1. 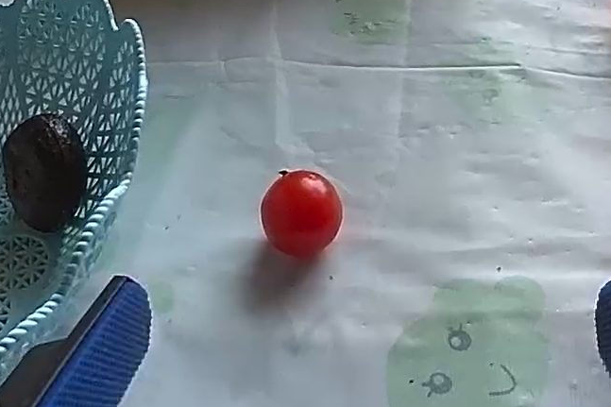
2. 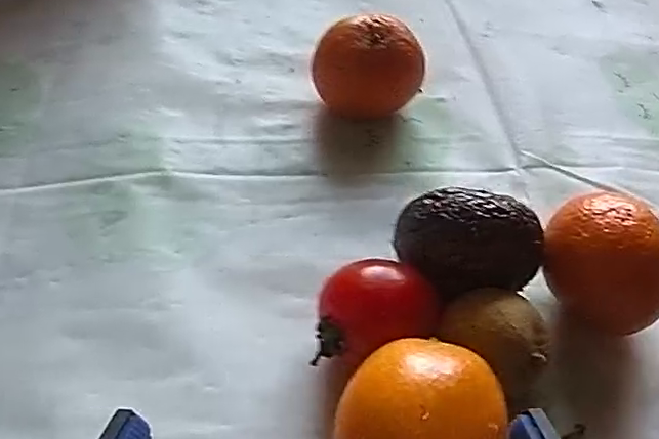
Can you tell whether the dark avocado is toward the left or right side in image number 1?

left

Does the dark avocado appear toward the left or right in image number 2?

right

